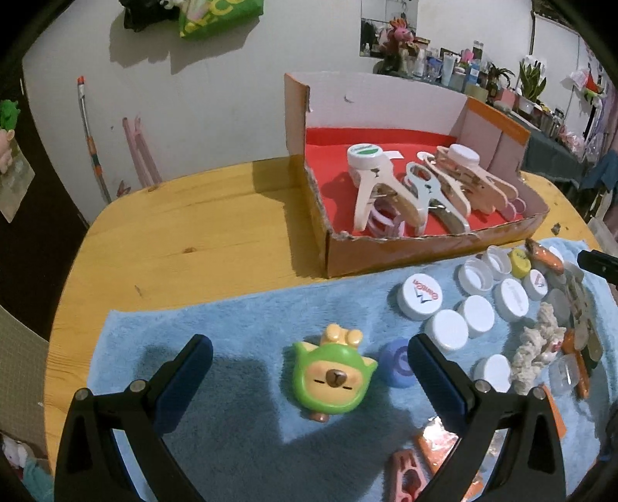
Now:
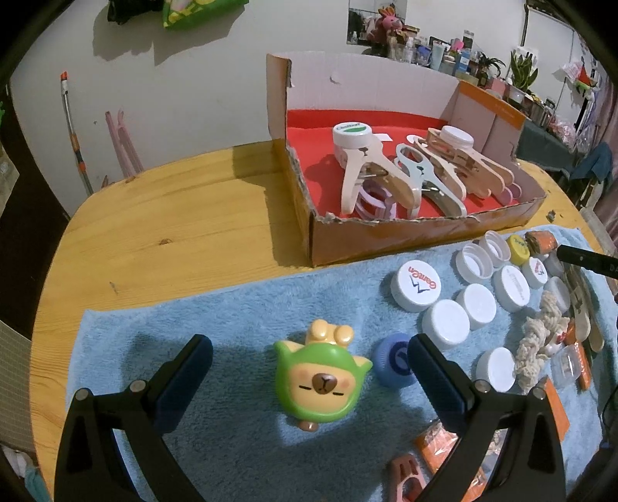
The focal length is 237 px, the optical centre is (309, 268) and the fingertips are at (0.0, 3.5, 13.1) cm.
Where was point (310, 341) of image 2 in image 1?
[324, 342]
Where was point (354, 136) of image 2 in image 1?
[367, 158]
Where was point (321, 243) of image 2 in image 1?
[336, 257]
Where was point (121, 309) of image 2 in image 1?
[147, 311]
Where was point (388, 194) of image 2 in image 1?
[397, 213]
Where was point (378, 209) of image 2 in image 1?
[388, 227]
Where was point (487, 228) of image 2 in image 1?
[489, 243]
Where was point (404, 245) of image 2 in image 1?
[411, 259]
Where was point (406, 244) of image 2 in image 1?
[412, 258]
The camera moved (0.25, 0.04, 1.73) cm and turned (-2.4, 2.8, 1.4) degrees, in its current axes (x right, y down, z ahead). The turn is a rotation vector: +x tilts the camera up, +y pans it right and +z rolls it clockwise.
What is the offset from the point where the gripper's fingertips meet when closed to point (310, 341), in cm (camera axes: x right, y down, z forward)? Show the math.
In image 1: (324, 342)
Lens distortion: small
With the camera's turn undone = (324, 342) rotated by (2.4, -2.8, -1.4) degrees = (314, 331)
Parallax in y = 331 - 341 = -10 px
Pixels from centre = 331 - 268 = 63 px
Depth = (focal length * move down - pixels from centre * move ahead) / parallax = (237 * 0.04 - 63 * 1.73) / (-10) = (9.48 - 108.99) / (-10) = -99.51 / (-10) = 10.0 cm
Right of the camera = (x - centre x) * depth / focal length = (310 - 309) * 10.0 / 237 = 0.0 cm
Down from the camera = (y - centre y) * depth / focal length = (341 - 268) * 10.0 / 237 = 3.1 cm
Offset = (right, down, depth) - fingertips = (0.0, 3.1, 10.0) - (0.0, 3.5, 13.1) = (0.0, -0.4, -3.1) cm
Between the fingers? maybe
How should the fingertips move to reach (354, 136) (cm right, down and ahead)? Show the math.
In image 1: (367, 158)
Lens distortion: too large to triangulate
Depth by eye ≈ 15.6 cm
Right of the camera ≈ 3.4 cm
Down from the camera ≈ -9.8 cm
Offset = (right, down, depth) - fingertips = (3.4, -9.8, 15.6) - (0.0, 3.5, 13.1) = (3.4, -13.3, 2.5) cm
Between the fingers? no
